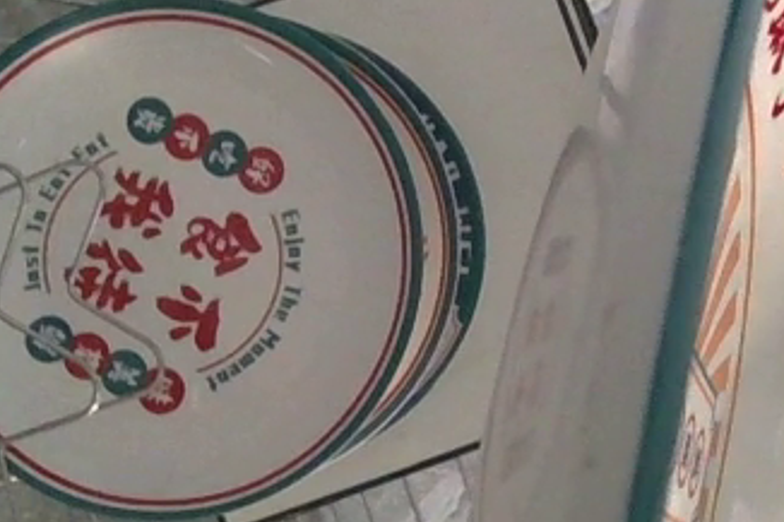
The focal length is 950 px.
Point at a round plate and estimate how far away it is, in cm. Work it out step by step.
Location: (205, 234)
Edges: (136, 514), (198, 0)
Apparent size = sqrt((198 - 136)^2 + (514 - 0)^2) = 518 px
Physical size: about 17.9 cm
Distance = focal length * physical size / apparent size = 950 * 17.9 / 518 = 32.8 cm
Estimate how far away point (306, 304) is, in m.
0.334
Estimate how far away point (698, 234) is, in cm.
5.6
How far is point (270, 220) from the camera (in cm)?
33.4
